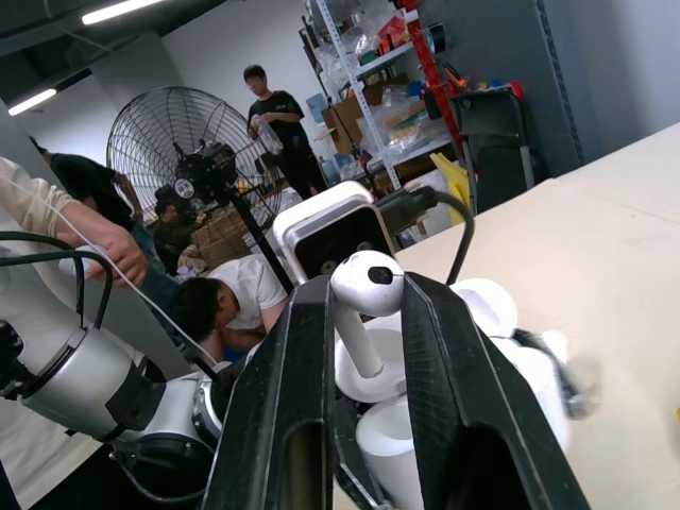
Compare pixel [140, 429] with pixel [234, 184]: which one is closer to the camera?
Answer:
pixel [140, 429]
what is distance of pixel [564, 26] to the camera
In cm, please.
Answer:
approximately 87.3 centimeters
Figure out whether pixel [415, 431] or pixel [309, 211] is nearer the camera.
Answer:
pixel [415, 431]
distance camera pixel [510, 379]
In cm, please.
Answer:
approximately 6.3 centimeters
If I'm looking through this camera, how far away is pixel [346, 238], in cm?
Answer:
approximately 18.4 centimeters
